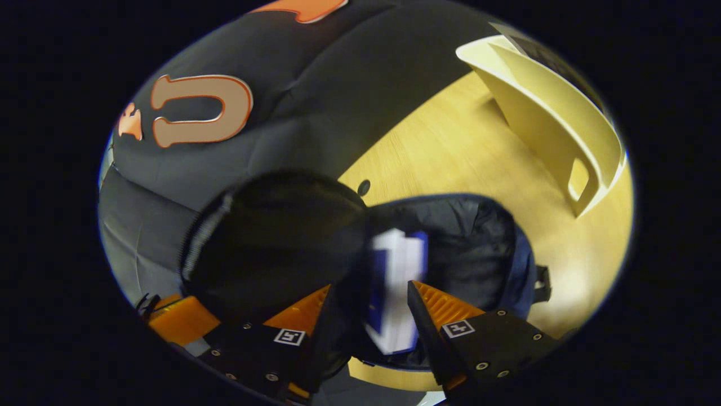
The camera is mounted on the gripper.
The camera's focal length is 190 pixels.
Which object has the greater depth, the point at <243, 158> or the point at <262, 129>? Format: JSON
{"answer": "point at <243, 158>"}
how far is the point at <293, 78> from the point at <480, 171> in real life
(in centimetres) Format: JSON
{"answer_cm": 42.3}
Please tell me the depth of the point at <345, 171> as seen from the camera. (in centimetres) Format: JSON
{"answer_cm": 63.6}
